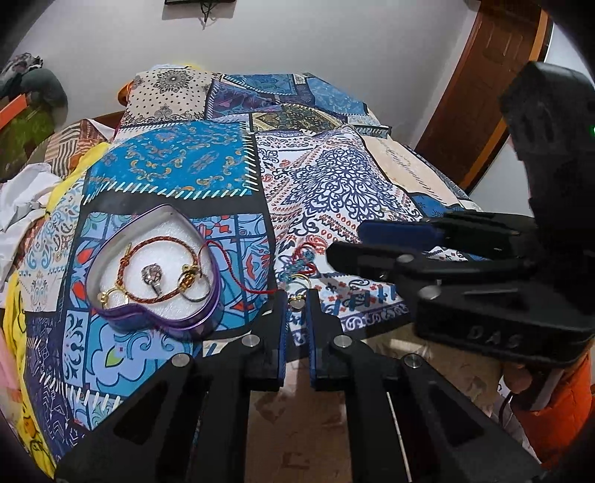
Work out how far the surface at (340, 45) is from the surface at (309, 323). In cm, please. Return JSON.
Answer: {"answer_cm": 170.3}
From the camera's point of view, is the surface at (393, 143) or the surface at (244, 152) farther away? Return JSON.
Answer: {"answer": "surface at (393, 143)"}
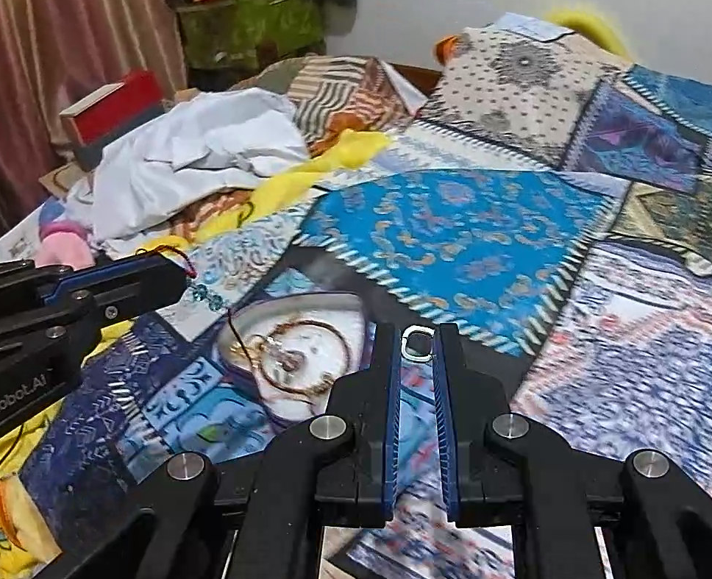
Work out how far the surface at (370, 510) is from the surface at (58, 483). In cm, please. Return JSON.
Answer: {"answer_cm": 30.3}
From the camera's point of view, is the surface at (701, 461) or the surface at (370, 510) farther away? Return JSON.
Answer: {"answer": "surface at (701, 461)"}
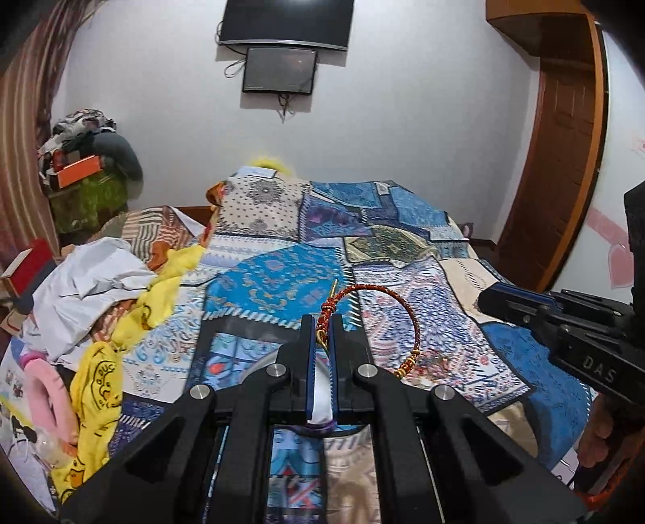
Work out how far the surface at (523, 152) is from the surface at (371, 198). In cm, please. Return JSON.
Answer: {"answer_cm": 189.1}
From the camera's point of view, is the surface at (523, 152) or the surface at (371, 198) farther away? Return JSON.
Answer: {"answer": "surface at (523, 152)"}
